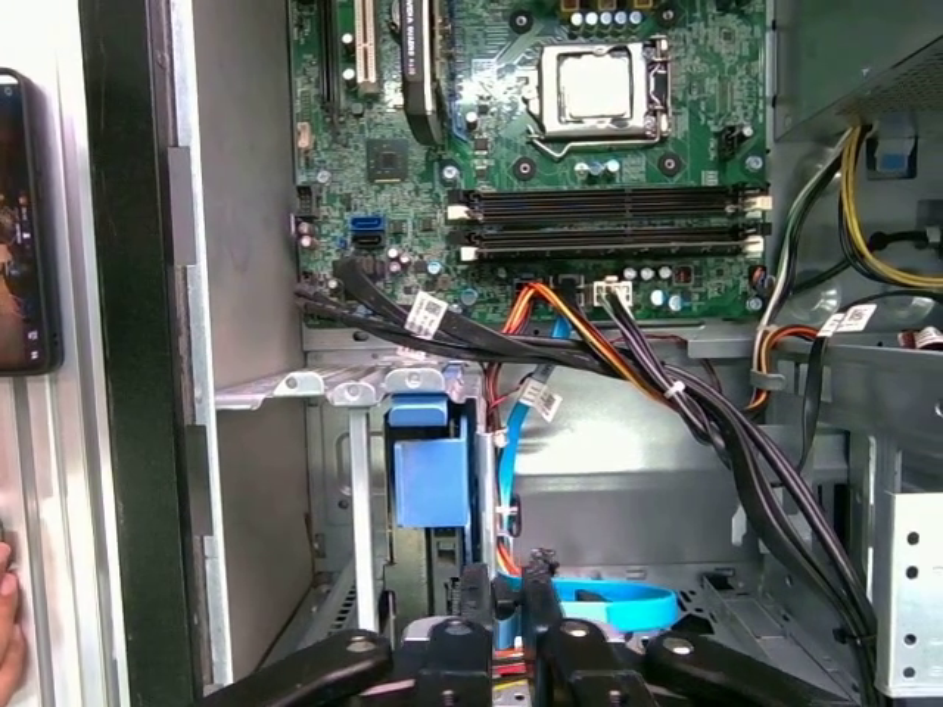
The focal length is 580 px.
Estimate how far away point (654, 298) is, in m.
0.299
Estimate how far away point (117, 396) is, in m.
0.156
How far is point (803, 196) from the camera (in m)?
0.294
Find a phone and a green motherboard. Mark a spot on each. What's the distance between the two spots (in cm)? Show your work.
Phone: at (31, 349), depth ~ 32.4 cm
Green motherboard: at (679, 187), depth ~ 29.7 cm
Gap across the image ~ 36.3 cm
Depth gap = 32.4 - 29.7 = 2.7 cm
Straight-line distance = sqrt(gap across the image**2 + depth gap**2) = sqrt(36.3**2 + 2.7**2) = 36.4 cm
